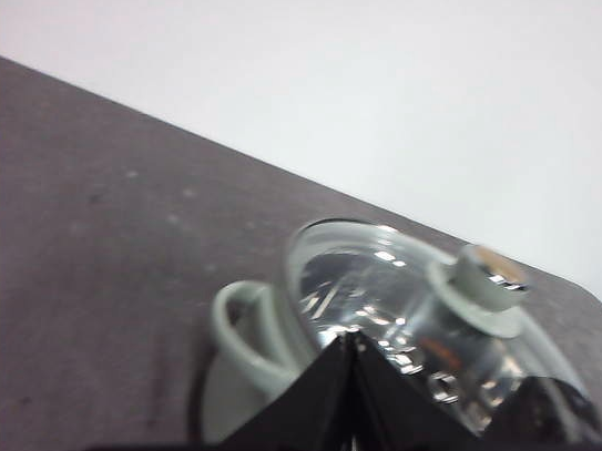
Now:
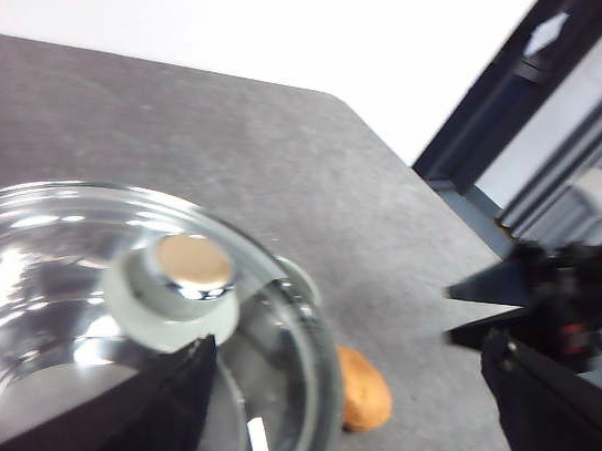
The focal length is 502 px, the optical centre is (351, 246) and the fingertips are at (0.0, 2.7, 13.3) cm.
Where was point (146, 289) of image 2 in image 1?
[461, 274]
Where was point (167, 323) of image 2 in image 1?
[476, 306]
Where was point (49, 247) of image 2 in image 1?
[380, 275]
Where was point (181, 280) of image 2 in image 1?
[492, 271]
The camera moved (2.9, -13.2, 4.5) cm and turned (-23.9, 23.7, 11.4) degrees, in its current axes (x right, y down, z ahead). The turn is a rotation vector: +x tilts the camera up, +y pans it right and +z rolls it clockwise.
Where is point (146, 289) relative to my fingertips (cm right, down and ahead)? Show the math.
In image 1: (461, 274)
Lens distortion: small
With the camera's turn undone = (461, 274) rotated by (23.9, -23.7, -11.4) degrees = (230, 52)
Shift in y = 52 - 289 = -237 px
Pixels from centre = 52 - 246 = -194 px
Depth = (focal length * move down - pixels from centre * move ahead) / shift = (502 * (-13.2) - (-194) * 4.5) / (-237) = (-6626.4 - (-873)) / (-237) = -5753.4 / (-237) = 24.3 cm
Right of the camera = (x - centre x) * depth / focal length = (146 - 351) * 24.3 / 502 = -9.9 cm
Down from the camera = (y - centre y) * depth / focal length = (289 - 246) * 24.3 / 502 = 2.1 cm
From the fingertips = (right, down, depth) - fingertips = (-9.9, 2.1, 24.3) - (0.0, 2.7, 13.3) = (-9.9, -0.6, 11.0) cm
Between the fingers? no
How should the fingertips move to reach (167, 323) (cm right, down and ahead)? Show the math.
In image 1: (476, 306)
Lens distortion: small
With the camera's turn undone = (476, 306) rotated by (23.9, -23.7, -11.4) degrees = (252, 85)
Shift in y = 85 - 323 = -238 px
Pixels from centre = 85 - 246 = -161 px
Depth = (focal length * move down - pixels from centre * move ahead) / shift = (502 * (-13.2) - (-161) * 4.5) / (-238) = (-6626.4 - (-724.5)) / (-238) = -5901.9 / (-238) = 24.8 cm
Right of the camera = (x - centre x) * depth / focal length = (167 - 351) * 24.8 / 502 = -9.1 cm
Down from the camera = (y - centre y) * depth / focal length = (323 - 246) * 24.8 / 502 = 3.8 cm
From the fingertips = (right, down, depth) - fingertips = (-9.1, 3.8, 24.8) - (0.0, 2.7, 13.3) = (-9.1, 1.1, 11.5) cm
Between the fingers? no
